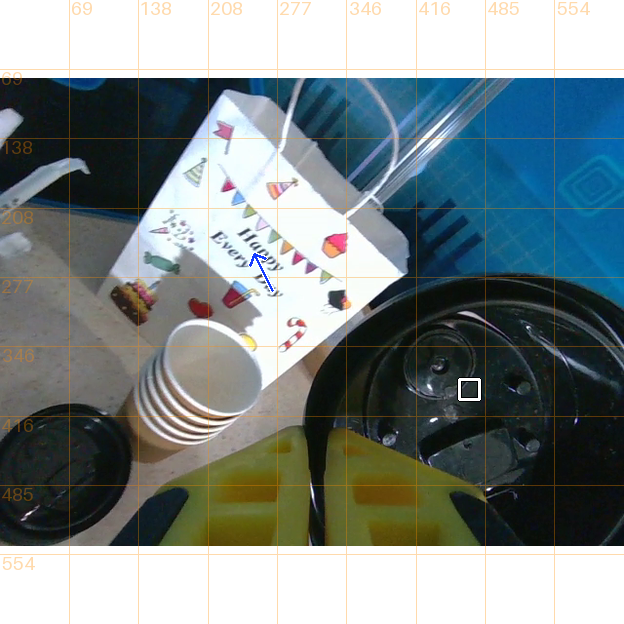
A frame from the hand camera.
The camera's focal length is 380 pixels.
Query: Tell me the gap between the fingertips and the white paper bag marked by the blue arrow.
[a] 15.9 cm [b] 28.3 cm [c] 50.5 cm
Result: b
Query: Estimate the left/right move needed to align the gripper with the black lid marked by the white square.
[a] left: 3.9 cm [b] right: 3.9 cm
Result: b
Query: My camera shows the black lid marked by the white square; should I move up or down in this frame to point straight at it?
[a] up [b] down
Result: a
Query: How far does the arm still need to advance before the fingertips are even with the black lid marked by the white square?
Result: 1.1 cm
